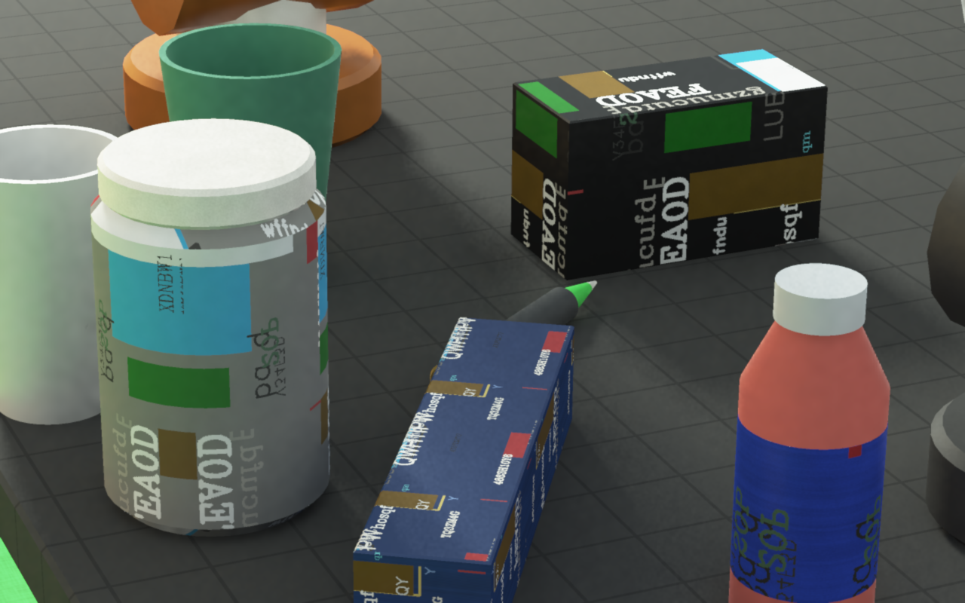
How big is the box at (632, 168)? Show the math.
Actual span ≈ 14.3 cm
Edge pixels: (511, 185), (824, 143)
Span in pixels = √((824 − 511)² + (185 − 143)²) = 316 px
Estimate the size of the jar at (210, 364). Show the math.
Actual span ≈ 15.1 cm
Edge pixels: (206, 119), (213, 536)
Span in pixels = √((213 − 206)² + (536 − 119)²) = 417 px
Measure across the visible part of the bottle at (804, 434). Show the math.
Actual span ≈ 4.9 cm
Edge pixels: (736, 431), (885, 438)
Span in pixels = √((885 − 736)² + (438 − 431)²) = 149 px
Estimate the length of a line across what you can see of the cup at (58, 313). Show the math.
Actual span ≈ 11.8 cm
Edge pixels: (58, 125), (58, 423)
Span in pixels = 423 − 125 = 298 px
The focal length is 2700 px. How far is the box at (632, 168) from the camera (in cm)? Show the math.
Depth = focal length × actual span ÷ span in pixels = 2700 × 14.3 ÷ 316 = 122.2 cm
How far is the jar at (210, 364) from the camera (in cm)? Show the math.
Depth = focal length × actual span ÷ span in pixels = 2700 × 15.1 ÷ 417 = 97.8 cm
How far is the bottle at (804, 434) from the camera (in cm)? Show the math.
Depth = focal length × actual span ÷ span in pixels = 2700 × 4.9 ÷ 149 = 88.8 cm
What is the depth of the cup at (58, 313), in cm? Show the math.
Depth = focal length × actual span ÷ span in pixels = 2700 × 11.8 ÷ 298 = 106.9 cm
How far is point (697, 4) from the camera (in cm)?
158.5
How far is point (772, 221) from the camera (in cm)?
122.9
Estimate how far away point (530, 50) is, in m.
1.50
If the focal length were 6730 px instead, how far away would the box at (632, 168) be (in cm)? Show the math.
Depth = focal length × actual span ÷ span in pixels = 6730 × 14.3 ÷ 316 = 304.6 cm
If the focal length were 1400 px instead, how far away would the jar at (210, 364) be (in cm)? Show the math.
Depth = focal length × actual span ÷ span in pixels = 1400 × 15.1 ÷ 417 = 50.7 cm
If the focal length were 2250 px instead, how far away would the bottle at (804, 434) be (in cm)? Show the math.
Depth = focal length × actual span ÷ span in pixels = 2250 × 4.9 ÷ 149 = 74.0 cm
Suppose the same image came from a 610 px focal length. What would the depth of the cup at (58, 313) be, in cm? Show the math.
Depth = focal length × actual span ÷ span in pixels = 610 × 11.8 ÷ 298 = 24.2 cm
